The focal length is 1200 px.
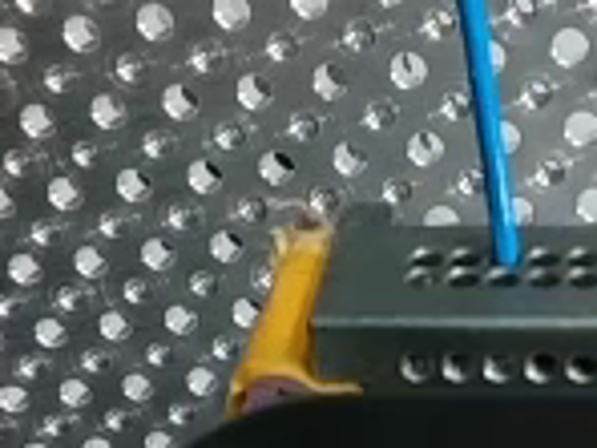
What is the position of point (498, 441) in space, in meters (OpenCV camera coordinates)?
(0.014, 0.016, 0.087)

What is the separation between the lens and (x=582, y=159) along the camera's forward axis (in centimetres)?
29.5

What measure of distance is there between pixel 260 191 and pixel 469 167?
57 millimetres

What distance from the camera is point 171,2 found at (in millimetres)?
311

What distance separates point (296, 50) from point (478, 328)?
0.677 feet

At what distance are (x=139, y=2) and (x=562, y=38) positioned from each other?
0.104 m

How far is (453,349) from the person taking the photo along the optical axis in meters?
0.111

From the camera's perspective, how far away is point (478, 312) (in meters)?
0.110

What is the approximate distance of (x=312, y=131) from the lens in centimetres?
31.7

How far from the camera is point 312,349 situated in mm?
115

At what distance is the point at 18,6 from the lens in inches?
12.75

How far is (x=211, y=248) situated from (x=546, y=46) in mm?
107

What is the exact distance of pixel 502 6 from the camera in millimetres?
286

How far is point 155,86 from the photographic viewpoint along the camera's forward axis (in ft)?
1.054

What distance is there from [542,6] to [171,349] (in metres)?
0.145

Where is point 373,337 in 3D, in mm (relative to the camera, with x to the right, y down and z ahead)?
(7, 10, 112)

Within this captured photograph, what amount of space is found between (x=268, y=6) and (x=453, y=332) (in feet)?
0.673

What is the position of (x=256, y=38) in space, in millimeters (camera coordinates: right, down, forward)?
(-10, -45, 308)
